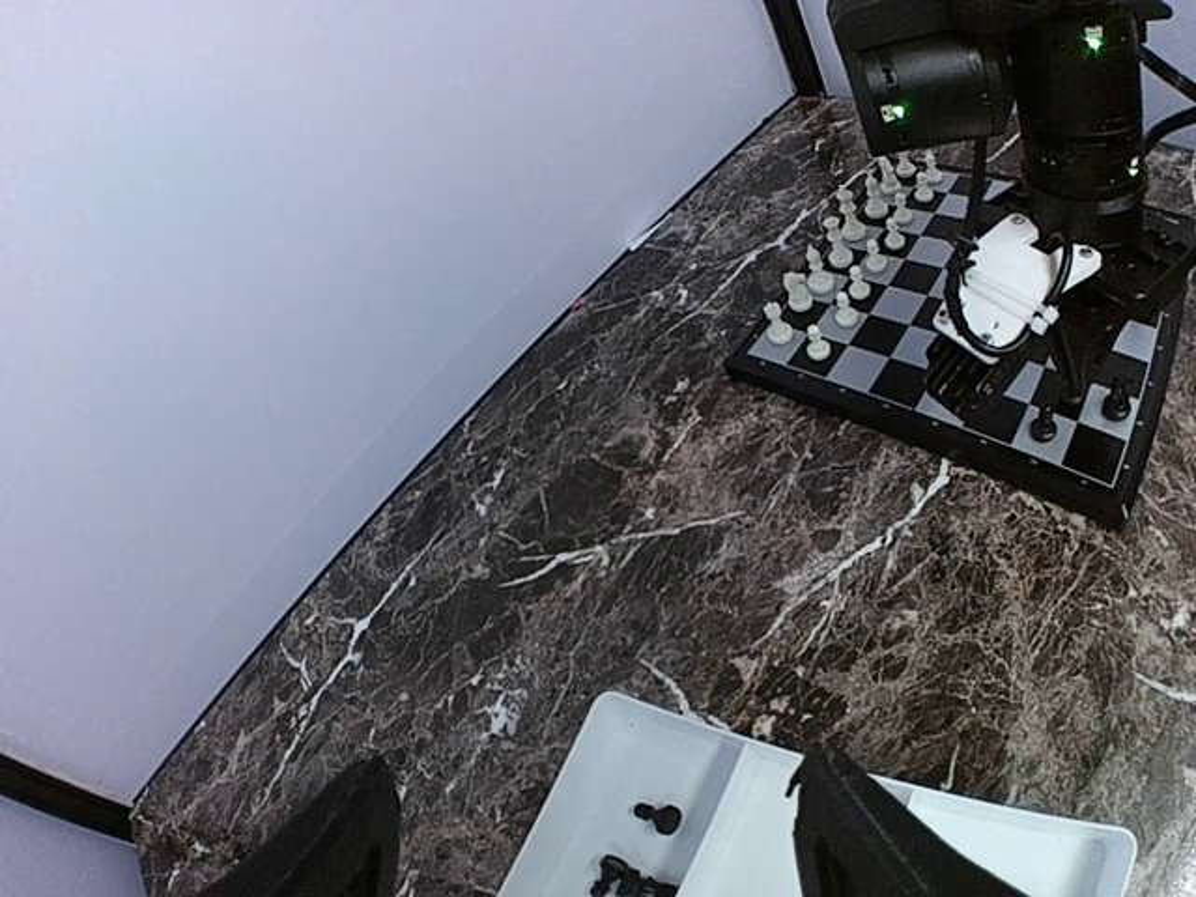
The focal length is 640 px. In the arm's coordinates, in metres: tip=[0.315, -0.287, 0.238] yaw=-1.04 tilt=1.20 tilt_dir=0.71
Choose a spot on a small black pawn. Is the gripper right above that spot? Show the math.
Small black pawn: at (1043, 428)
Going straight down, the gripper lands at: (803, 866)
Offset right in the picture ≈ 0.180 m
Offset up in the picture ≈ 0.181 m
Picture right, in the arm's axes = (cos(yaw), sin(yaw)) = (cos(-1.04), sin(-1.04)) = (0.506, -0.862)
Picture up, in the arm's axes = (-sin(yaw), cos(yaw)) = (0.862, 0.506)
Move = offset right * picture right + offset up * picture up = 0.180 * (0.506, -0.862) + 0.181 * (0.862, 0.506) = (0.247, -0.064) m
Goal = tip + move = (0.315, -0.287) + (0.247, -0.064) = (0.562, -0.351) m
Distance to move = sqrt(0.247^2 + (-0.064)^2) = 0.255 m
Lined up (within 0.02 m)? 0.255 >= 0.02, so no
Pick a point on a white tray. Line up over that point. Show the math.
White tray: at (632, 755)
Going straight down, the gripper lands at: (803, 866)
Offset right in the picture ≈ -0.081 m
Offset up in the picture ≈ 0.071 m
Picture right, in the arm's axes = (cos(yaw), sin(yaw)) = (cos(-1.04), sin(-1.04)) = (0.506, -0.862)
Picture up, in the arm's axes = (-sin(yaw), cos(yaw)) = (0.862, 0.506)
Move = offset right * picture right + offset up * picture up = -0.081 * (0.506, -0.862) + 0.071 * (0.862, 0.506) = (0.020, 0.106) m
Goal = tip + move = (0.315, -0.287) + (0.020, 0.106) = (0.335, -0.181) m
Distance to move = sqrt(0.020^2 + 0.106^2) = 0.108 m
Lined up already (within 0.02 m)? 0.108 >= 0.02, so no
